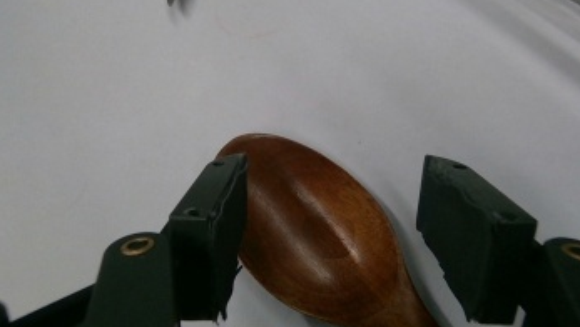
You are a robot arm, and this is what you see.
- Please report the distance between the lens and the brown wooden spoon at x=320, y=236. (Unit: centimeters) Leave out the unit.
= 8.7
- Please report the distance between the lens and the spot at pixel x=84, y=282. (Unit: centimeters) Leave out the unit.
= 12.3
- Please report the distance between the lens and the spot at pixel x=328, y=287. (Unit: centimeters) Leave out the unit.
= 8.4
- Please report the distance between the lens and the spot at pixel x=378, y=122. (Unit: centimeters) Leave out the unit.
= 12.7
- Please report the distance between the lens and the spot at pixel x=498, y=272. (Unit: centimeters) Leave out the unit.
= 6.3
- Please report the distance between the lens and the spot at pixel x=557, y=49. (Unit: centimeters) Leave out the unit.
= 12.6
